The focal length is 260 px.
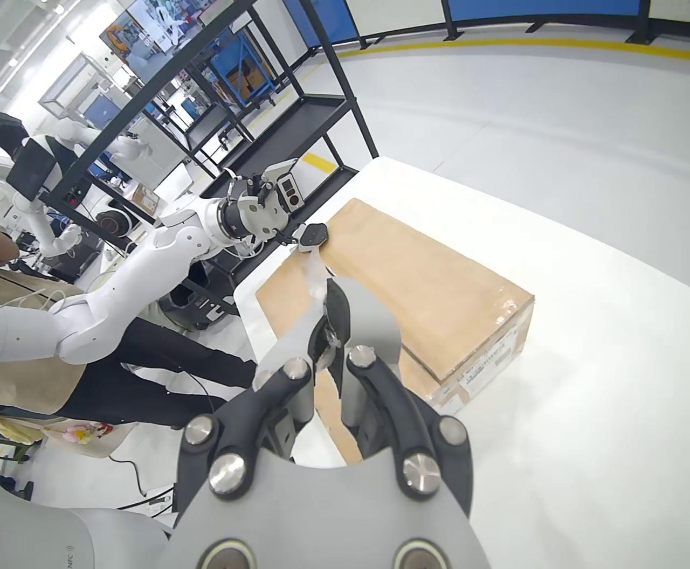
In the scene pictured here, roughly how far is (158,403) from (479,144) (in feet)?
6.099

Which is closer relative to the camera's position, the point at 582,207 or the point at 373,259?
the point at 373,259

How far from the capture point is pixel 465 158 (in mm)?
1349

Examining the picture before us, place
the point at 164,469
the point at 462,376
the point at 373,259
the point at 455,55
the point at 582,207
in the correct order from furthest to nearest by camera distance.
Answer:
the point at 455,55
the point at 164,469
the point at 582,207
the point at 373,259
the point at 462,376

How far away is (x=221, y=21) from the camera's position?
55.4cm

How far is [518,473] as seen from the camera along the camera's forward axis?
0.304 metres

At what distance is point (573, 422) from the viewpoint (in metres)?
0.300

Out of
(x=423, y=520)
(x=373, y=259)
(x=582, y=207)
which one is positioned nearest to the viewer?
(x=423, y=520)

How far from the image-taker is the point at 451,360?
24.5 centimetres

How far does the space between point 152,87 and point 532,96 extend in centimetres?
180.4

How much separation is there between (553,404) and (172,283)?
0.608 meters

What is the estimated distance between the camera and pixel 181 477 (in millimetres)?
61

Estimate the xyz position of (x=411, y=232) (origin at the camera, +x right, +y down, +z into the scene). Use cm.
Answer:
(8.9, -6.7, 34.2)

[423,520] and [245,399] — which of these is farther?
[245,399]

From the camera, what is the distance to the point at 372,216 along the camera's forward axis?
39.4cm

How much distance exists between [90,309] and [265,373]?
0.570 metres

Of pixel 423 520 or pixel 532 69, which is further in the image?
pixel 532 69

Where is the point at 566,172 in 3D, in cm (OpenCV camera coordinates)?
(95.8, -48.3, 106.2)

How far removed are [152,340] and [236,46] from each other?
12.451 ft

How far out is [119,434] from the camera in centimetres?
130.3

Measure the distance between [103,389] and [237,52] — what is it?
395.0cm

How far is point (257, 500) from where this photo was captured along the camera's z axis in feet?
0.177

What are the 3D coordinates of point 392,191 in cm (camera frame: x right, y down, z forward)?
(12.1, -23.0, 64.1)
